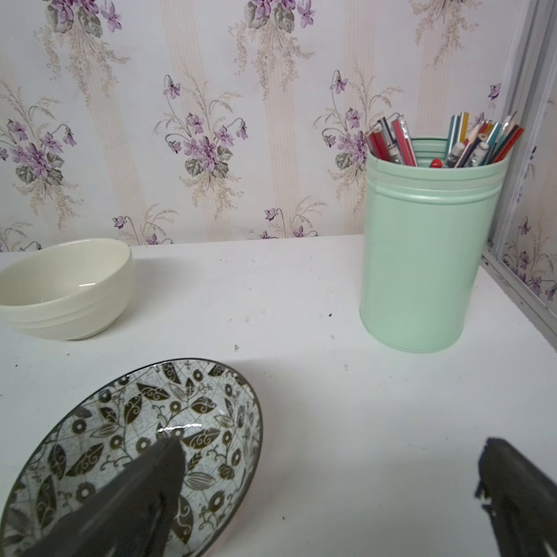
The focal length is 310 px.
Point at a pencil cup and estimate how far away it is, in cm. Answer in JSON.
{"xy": [429, 207], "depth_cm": 21.8}
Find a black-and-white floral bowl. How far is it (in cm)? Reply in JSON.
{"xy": [190, 399], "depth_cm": 21.5}
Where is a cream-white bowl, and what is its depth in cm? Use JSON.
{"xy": [45, 285], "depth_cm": 32.5}
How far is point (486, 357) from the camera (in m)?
0.281
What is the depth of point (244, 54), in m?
0.396
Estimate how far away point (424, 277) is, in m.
0.247
